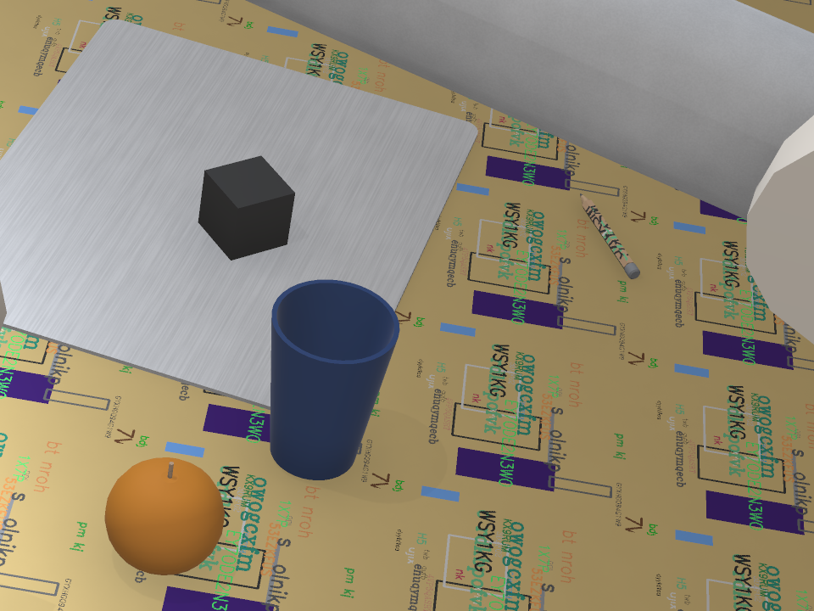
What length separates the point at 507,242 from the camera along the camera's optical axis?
1.558 meters

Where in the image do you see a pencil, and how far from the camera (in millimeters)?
[610, 238], 1566 millimeters

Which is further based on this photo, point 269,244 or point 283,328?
point 269,244

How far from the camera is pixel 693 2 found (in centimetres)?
85.0

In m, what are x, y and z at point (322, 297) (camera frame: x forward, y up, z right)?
(1.338, 0.005, -0.048)

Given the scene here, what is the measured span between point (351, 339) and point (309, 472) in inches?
3.13

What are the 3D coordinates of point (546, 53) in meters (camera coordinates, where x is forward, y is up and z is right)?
(0.847, 0.091, 0.050)

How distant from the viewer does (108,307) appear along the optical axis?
1.440 metres

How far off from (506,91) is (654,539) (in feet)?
1.820

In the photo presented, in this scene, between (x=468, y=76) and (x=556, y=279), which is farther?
(x=556, y=279)

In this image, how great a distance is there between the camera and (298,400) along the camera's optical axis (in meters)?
1.309

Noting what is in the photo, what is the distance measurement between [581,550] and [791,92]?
558 millimetres

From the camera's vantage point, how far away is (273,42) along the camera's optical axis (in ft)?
5.566

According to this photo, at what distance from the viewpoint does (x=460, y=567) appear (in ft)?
4.334

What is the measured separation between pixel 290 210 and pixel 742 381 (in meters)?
0.306

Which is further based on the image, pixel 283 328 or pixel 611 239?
pixel 611 239

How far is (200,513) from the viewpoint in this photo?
1251 mm

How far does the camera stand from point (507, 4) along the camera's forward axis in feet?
2.779
